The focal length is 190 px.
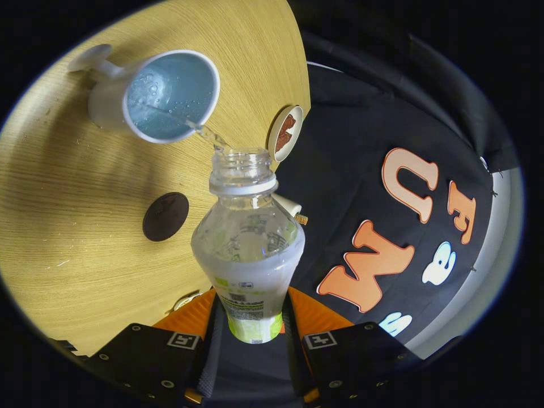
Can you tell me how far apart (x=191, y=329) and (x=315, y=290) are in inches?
25.55

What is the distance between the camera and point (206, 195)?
15.89 inches

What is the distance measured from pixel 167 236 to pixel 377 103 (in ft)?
3.595

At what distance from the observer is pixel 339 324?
0.259 ft

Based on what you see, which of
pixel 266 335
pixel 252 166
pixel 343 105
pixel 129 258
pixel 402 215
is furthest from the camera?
pixel 343 105

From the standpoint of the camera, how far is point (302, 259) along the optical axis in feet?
2.114

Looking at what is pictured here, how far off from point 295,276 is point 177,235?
46.3 cm

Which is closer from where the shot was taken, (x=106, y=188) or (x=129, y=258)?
(x=106, y=188)

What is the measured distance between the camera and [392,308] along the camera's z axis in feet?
1.807

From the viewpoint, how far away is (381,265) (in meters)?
0.588

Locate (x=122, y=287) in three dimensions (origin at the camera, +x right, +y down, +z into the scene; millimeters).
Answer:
(-290, 187, 238)

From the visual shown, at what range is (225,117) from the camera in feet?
1.006

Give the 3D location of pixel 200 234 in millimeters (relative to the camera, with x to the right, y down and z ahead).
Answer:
(-36, 17, 87)

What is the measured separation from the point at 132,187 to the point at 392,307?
0.967 meters

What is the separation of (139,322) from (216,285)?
1.828 feet

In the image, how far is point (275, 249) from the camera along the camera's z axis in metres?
0.082

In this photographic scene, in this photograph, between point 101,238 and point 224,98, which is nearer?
point 101,238

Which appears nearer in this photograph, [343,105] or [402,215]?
[402,215]

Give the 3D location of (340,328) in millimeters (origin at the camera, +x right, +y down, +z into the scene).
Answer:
(37, 71, 69)

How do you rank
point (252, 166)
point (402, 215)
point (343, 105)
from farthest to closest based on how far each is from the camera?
point (343, 105) → point (402, 215) → point (252, 166)

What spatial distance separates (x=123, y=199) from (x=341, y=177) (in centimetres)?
68.5

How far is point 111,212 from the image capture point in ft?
0.585

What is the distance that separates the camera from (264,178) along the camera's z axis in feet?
0.270
